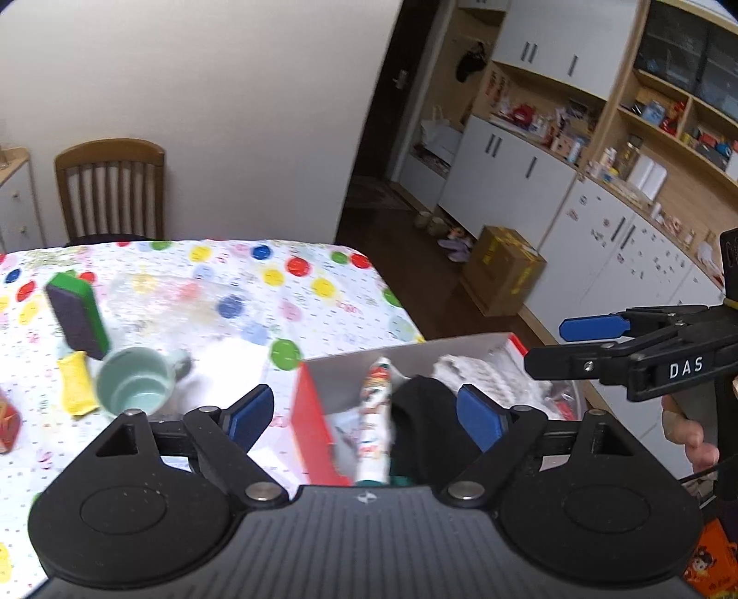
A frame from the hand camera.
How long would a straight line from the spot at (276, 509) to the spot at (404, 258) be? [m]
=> In the real scene, the spot at (276, 509) and the spot at (404, 258) are separated by 2.151 m, point to point.
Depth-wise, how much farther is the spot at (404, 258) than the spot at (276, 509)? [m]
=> The spot at (404, 258) is farther from the camera than the spot at (276, 509) by 2.108 m.
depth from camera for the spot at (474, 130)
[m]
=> The distance from the camera to the spot at (474, 130) is 2.107 m.
